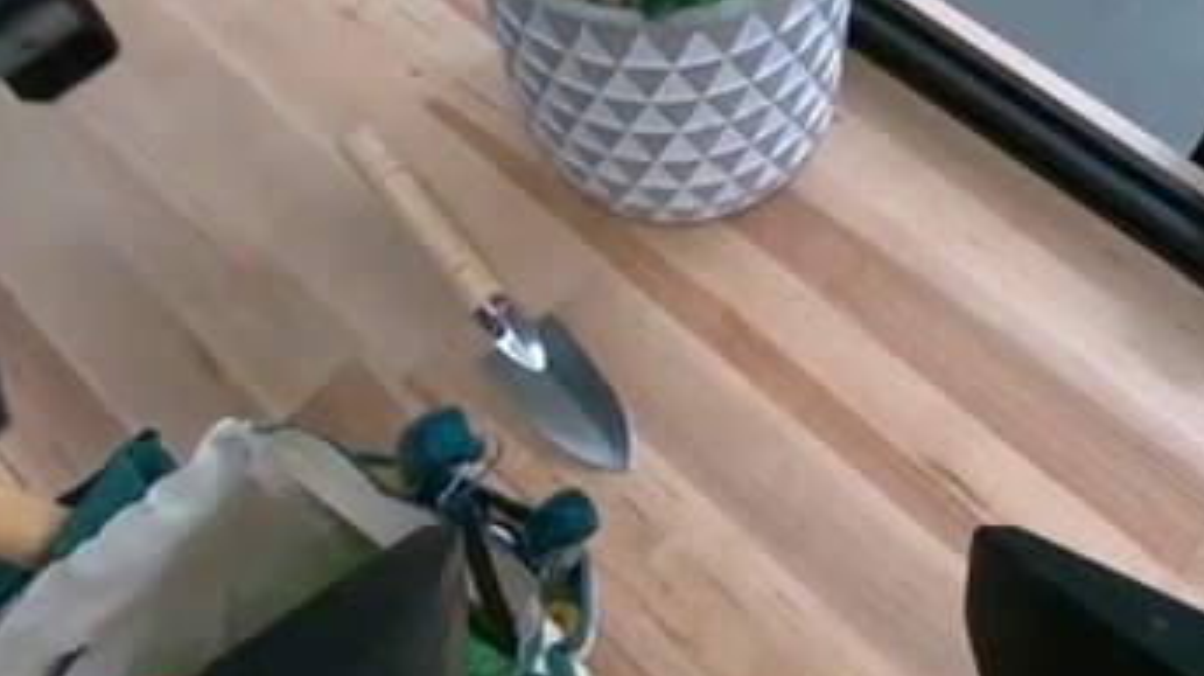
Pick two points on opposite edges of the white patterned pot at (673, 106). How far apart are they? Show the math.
Physical span: about 11.8 cm
Edges: (518, 103), (845, 25)
Span in the image = sqrt((845 - 518)^2 + (103 - 25)^2) = 336 px
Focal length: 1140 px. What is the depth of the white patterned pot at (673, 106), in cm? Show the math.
Depth = focal length * physical span / span in the image = 1140 * 11.8 / 336 = 40.0 cm
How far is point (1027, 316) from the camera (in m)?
0.420
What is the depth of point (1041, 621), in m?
0.091
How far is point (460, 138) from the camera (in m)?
0.479
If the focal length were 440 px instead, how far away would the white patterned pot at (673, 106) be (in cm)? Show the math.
Depth = focal length * physical span / span in the image = 440 * 11.8 / 336 = 15.5 cm
